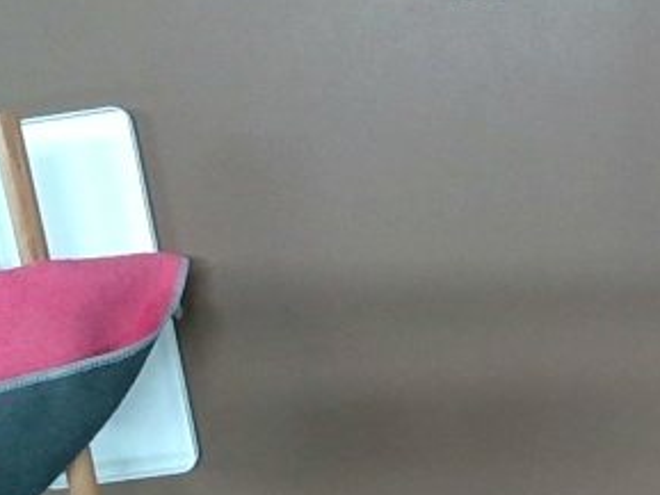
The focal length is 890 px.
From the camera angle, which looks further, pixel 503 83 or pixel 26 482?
pixel 503 83

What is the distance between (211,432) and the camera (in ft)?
1.97

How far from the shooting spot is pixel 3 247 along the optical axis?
0.60 meters

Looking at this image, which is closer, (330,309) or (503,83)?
(503,83)

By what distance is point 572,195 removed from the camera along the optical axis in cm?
54.3

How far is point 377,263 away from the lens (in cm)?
56.8

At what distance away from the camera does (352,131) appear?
0.56 m

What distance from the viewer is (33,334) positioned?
1.581 ft

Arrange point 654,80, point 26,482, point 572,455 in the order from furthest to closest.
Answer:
point 572,455 → point 654,80 → point 26,482

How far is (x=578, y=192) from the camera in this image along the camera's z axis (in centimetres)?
54.2

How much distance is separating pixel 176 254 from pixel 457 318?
184mm

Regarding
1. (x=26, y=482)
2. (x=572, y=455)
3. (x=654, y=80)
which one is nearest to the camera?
(x=26, y=482)

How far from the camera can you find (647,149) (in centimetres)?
53.1

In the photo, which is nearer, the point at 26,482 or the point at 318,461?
the point at 26,482

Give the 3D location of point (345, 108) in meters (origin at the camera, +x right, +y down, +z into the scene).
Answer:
(0.011, -0.087, 0.557)

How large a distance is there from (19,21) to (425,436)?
1.207ft

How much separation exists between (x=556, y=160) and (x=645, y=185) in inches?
2.30

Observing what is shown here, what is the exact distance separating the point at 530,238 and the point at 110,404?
0.27m

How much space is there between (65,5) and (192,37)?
0.268ft

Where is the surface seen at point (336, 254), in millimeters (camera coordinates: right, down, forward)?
(6, 4, 571)

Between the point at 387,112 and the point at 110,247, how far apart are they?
0.644 ft

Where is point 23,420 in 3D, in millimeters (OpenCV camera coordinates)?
(-153, 88, 474)

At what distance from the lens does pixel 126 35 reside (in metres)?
0.57
